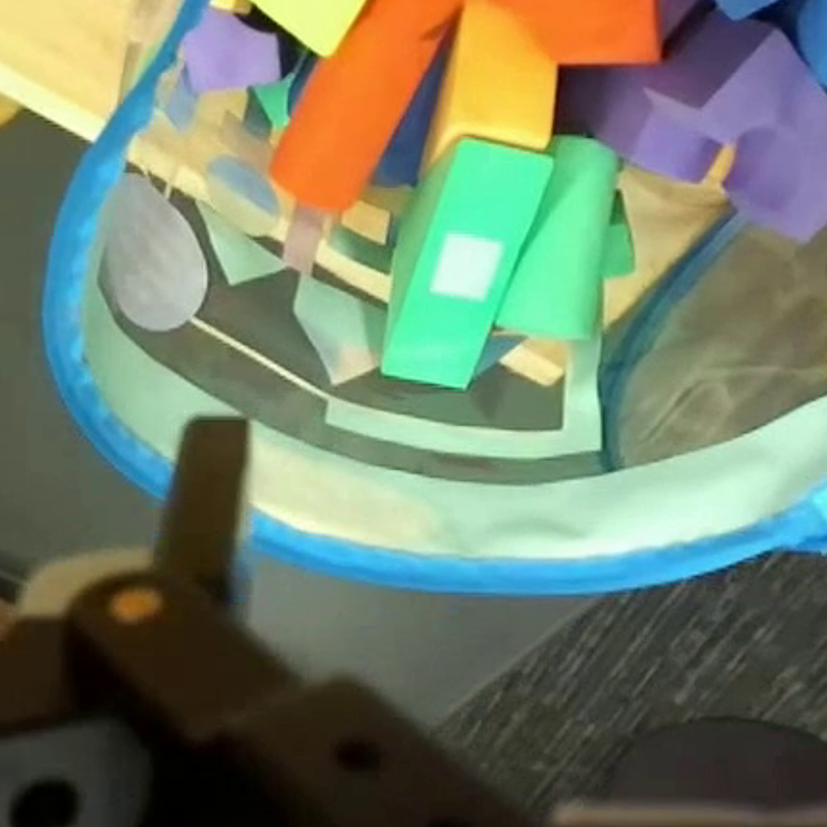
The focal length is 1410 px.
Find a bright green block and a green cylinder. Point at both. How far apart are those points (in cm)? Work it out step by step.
Bright green block: pixel (467, 259), depth ~ 53.7 cm
Green cylinder: pixel (561, 236), depth ~ 54.4 cm
Gap across the image ~ 3.8 cm
Depth gap = 54.4 - 53.7 = 0.7 cm
Total distance = sqrt(gap across the image**2 + depth gap**2) = sqrt(3.8**2 + 0.7**2) = 3.9 cm
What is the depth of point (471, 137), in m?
0.51
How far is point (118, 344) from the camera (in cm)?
52.1
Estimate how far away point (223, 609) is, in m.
0.12
